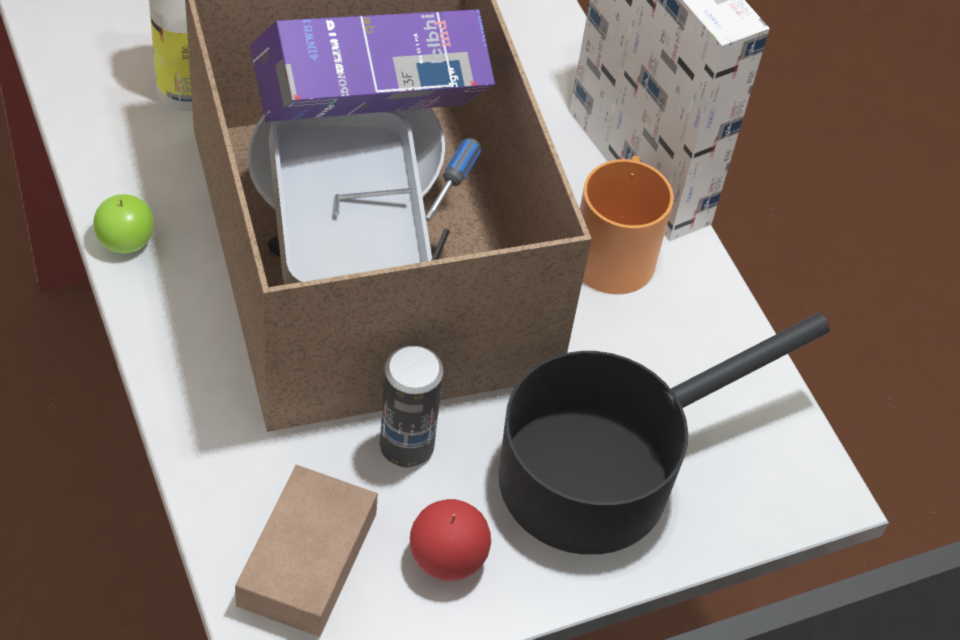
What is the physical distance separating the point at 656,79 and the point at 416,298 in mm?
380

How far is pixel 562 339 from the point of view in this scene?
1.699m

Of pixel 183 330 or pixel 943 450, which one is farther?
pixel 943 450

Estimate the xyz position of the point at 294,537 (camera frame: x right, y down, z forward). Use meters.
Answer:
(-0.167, 0.196, 1.575)

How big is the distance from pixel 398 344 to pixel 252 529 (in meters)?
0.218

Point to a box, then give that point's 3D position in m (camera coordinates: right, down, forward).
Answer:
(306,550), at (-0.156, 0.207, 1.568)

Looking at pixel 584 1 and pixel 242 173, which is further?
pixel 584 1

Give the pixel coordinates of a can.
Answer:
(410,406)

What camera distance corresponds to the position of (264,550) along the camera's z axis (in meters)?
1.565

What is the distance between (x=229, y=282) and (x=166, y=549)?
0.634 meters

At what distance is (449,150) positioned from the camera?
1.922 metres

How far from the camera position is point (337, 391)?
166.5cm

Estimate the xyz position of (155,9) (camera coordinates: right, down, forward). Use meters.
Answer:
(-0.338, -0.324, 1.822)

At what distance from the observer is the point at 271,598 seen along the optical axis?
60.51 inches

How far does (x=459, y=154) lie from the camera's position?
5.520 feet

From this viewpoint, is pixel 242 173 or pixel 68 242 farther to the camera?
pixel 68 242

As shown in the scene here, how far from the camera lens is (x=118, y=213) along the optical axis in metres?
1.762

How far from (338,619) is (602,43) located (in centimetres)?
67.6

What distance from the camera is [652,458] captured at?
170.2 centimetres
